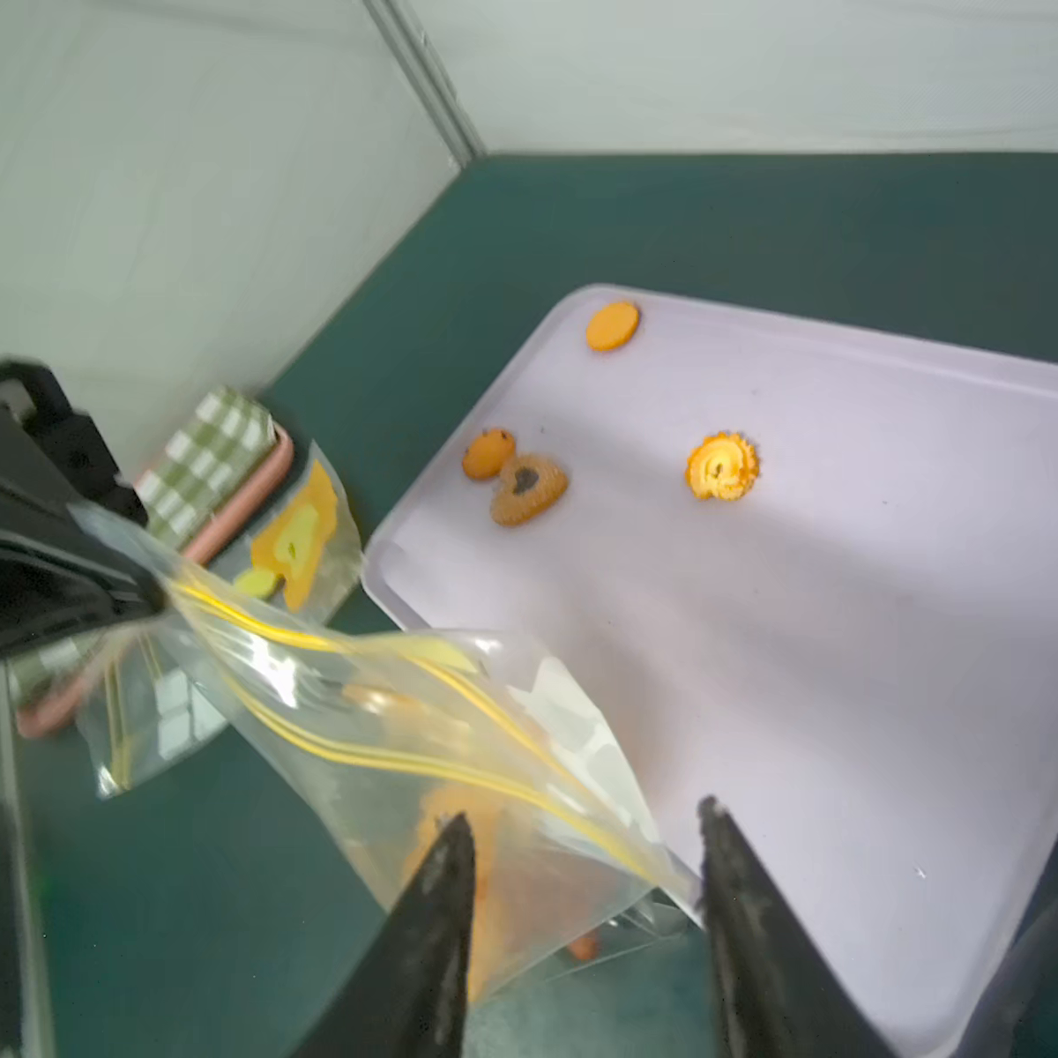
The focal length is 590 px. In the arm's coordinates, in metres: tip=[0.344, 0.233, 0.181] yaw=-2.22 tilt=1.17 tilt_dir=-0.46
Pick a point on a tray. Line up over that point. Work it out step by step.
Tray: at (851, 651)
Where the gripper would land: (769, 944)
Gap right in the image ~ 0.051 m
Gap up in the image ~ 0.094 m
Image right, in the arm's axes = (cos(yaw), sin(yaw)) = (cos(-2.22), sin(-2.22)) = (-0.605, -0.797)
Image up, in the arm's axes = (-sin(yaw), cos(yaw)) = (0.797, -0.605)
Move = gap right * image right + gap up * image up = 0.051 * (-0.605, -0.797) + 0.094 * (0.797, -0.605) = (0.044, -0.098) m
Goal = tip + move = (0.344, 0.233) + (0.044, -0.098) = (0.388, 0.135) m
Length of the move = sqrt(0.044**2 + (-0.098)**2) = 0.107 m
Already lined up (within 0.02 m)? 0.107 >= 0.02, so no
